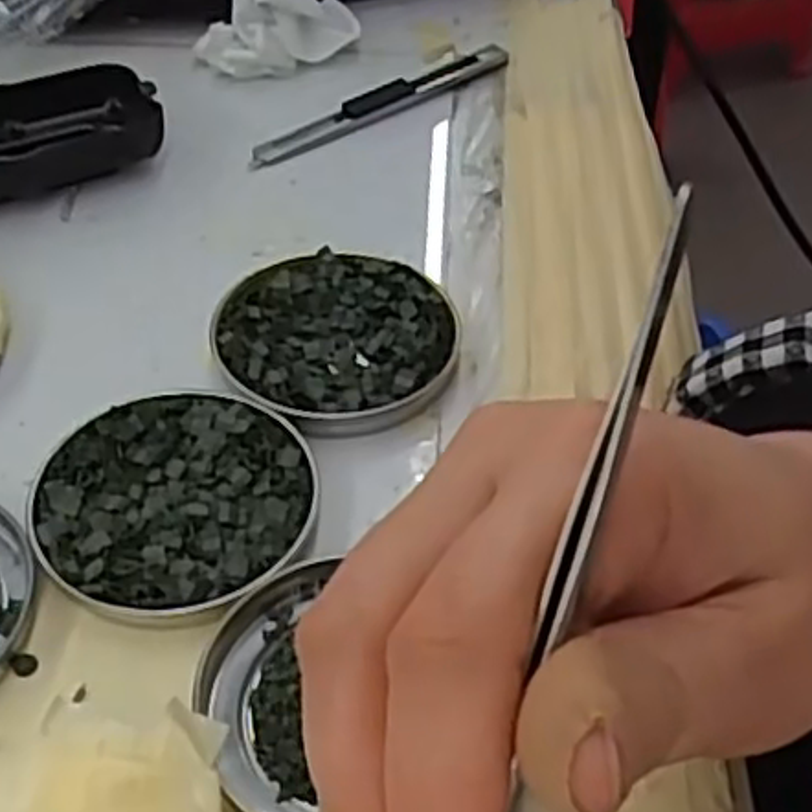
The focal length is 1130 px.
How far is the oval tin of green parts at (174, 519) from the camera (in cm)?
31.7
